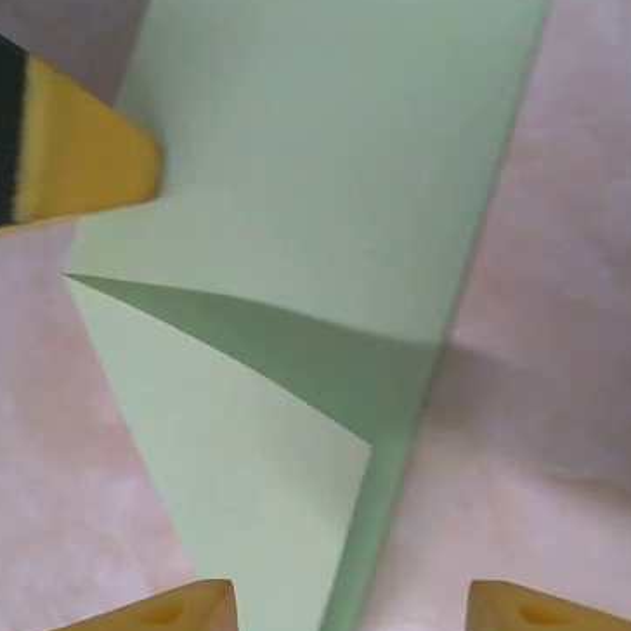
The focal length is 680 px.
(1) I'm the arm. In my wrist camera, how far is the paper @ (x=331, y=103) above or below where I'm pointing?
[a] 2 inches down
[b] 2 inches up
Solution: b
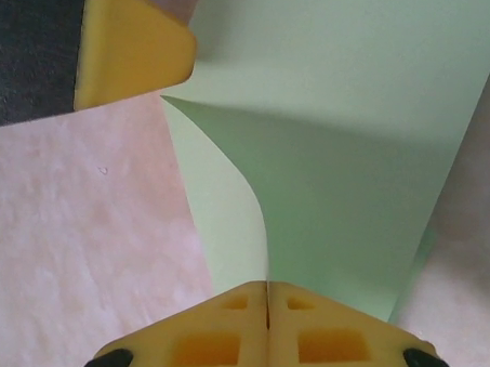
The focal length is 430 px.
(2) I'm the arm. In my wrist camera, how far is the paper @ (x=357, y=4) above or below where I'm pointing?
[a] 2 inches up
[b] 2 inches down
Solution: a
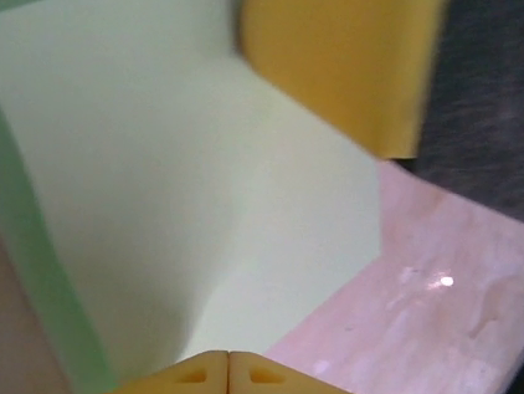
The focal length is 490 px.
(3) I'm the arm. In my wrist camera, how far is the paper @ (x=209, y=211) above or below where I'm pointing?
[a] 1 inch up
[b] 1 inch down
Solution: a
